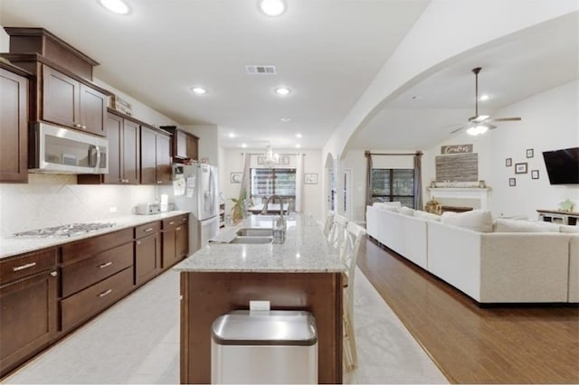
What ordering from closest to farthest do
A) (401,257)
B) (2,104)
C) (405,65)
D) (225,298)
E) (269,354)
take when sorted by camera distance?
1. (269,354)
2. (225,298)
3. (2,104)
4. (405,65)
5. (401,257)

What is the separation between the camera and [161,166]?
441 cm

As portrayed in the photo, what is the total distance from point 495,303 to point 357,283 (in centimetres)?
150

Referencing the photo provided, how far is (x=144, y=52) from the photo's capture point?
2.69 metres

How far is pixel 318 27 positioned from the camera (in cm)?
228

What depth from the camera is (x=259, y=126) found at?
19.5ft

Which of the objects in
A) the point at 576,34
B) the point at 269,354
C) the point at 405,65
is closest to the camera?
the point at 269,354

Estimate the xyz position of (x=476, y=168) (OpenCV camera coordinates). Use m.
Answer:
(5.71, -0.73, 7.85)

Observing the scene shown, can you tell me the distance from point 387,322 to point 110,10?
144 inches

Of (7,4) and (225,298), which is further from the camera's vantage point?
(7,4)

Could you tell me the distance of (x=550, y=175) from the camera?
213 inches

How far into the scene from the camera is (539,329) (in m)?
2.38

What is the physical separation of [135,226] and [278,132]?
427cm

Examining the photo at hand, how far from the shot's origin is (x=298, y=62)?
2.90m

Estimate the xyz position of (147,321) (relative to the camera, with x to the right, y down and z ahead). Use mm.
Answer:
(-1401, 1267, 2523)

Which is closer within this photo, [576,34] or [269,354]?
[269,354]

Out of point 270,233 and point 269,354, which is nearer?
point 269,354

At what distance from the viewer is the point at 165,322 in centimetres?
252

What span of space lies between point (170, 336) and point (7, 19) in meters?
3.06

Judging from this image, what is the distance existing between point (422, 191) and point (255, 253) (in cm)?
859

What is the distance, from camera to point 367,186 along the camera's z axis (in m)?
8.95

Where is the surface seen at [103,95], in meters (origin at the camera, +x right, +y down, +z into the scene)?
(-2.12, -1.11, 2.93)

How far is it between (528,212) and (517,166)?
1.19 meters
